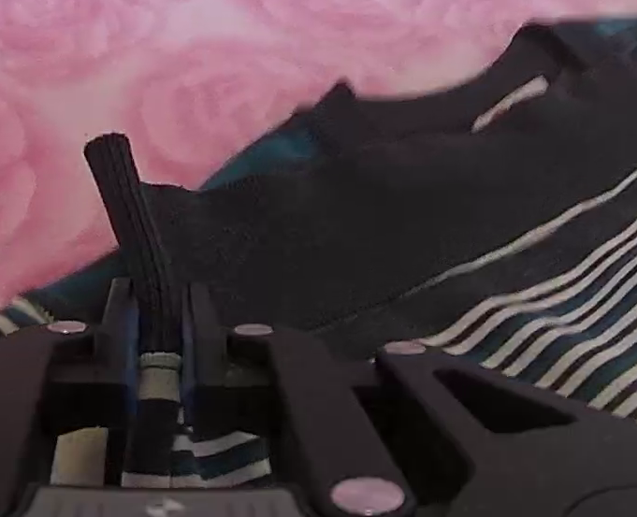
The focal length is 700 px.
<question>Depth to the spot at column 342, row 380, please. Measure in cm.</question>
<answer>9 centimeters</answer>
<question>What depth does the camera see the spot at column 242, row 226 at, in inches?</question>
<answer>8 inches</answer>
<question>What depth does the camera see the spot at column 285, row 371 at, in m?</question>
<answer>0.09 meters</answer>
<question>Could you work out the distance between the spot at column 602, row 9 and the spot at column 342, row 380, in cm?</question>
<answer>39 centimeters</answer>
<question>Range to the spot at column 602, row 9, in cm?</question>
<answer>40 centimeters</answer>
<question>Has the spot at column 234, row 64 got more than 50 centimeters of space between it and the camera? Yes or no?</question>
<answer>no</answer>
